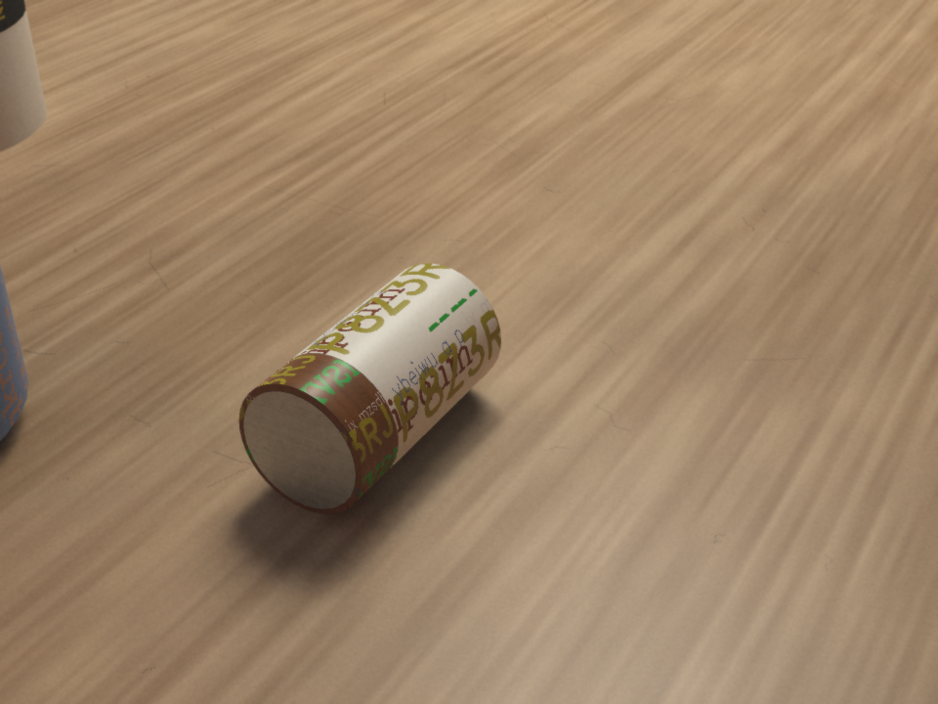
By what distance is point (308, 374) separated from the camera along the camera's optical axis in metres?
0.27

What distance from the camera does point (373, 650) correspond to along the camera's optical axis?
0.25 metres

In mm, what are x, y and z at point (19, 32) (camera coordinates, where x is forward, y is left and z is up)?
(456, 160, 114)

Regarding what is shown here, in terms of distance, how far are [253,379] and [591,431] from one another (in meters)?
0.09

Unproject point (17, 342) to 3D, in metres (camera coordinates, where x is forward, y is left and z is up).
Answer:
(0.311, 0.110, 0.002)

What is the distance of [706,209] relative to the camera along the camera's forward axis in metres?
0.41

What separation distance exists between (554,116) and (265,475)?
9.26 inches

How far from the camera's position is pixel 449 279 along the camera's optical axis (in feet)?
1.01

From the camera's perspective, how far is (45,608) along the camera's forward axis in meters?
0.26

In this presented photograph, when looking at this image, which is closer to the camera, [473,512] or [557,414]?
[473,512]

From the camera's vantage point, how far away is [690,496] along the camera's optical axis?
0.941 feet

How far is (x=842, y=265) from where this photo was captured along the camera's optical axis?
37.6 cm

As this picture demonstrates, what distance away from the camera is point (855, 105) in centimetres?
48.0

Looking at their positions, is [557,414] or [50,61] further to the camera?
[50,61]

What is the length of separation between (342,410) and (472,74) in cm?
27.9

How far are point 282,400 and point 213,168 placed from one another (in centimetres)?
19.3

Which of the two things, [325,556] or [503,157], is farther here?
[503,157]
